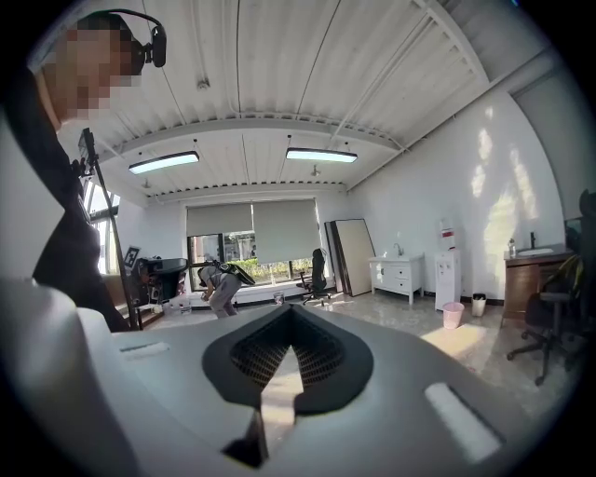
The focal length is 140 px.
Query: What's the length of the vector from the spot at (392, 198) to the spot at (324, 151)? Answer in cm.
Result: 186.6 cm
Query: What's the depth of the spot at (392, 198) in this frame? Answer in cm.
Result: 262.7 cm
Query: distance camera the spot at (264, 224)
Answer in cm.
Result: 356.8 cm
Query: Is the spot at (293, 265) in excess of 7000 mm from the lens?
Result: No
